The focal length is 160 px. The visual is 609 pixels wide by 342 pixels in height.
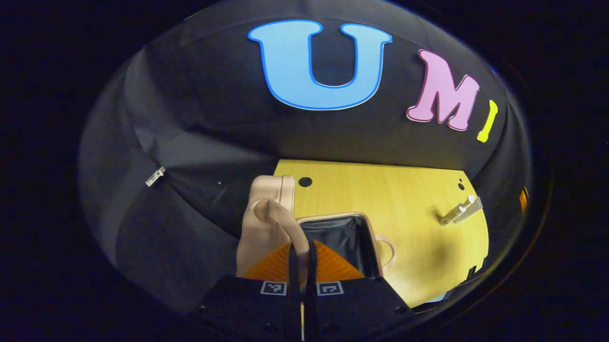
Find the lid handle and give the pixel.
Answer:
(289, 223)

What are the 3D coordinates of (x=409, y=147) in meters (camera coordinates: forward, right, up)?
(0.509, 0.404, 0.121)

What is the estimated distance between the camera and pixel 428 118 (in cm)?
36.5

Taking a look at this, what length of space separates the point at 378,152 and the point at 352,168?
0.137 meters

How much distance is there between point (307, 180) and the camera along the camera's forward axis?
0.590 metres

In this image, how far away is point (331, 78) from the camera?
1.012 ft

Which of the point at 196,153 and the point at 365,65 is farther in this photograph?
the point at 196,153

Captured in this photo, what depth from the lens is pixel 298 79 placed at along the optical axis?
1.036 ft

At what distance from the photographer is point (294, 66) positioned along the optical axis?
0.924 feet

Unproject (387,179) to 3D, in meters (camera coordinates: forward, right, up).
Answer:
(0.596, 0.339, -0.027)

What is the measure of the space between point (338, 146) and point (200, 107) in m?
0.514

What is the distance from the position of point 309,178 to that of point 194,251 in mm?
554

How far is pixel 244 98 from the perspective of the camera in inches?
14.33

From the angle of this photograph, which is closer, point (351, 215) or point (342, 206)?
point (351, 215)

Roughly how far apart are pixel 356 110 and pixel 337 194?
329mm

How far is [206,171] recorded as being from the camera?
19.25 inches

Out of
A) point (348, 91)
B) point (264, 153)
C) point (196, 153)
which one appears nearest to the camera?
point (348, 91)

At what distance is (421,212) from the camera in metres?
0.475
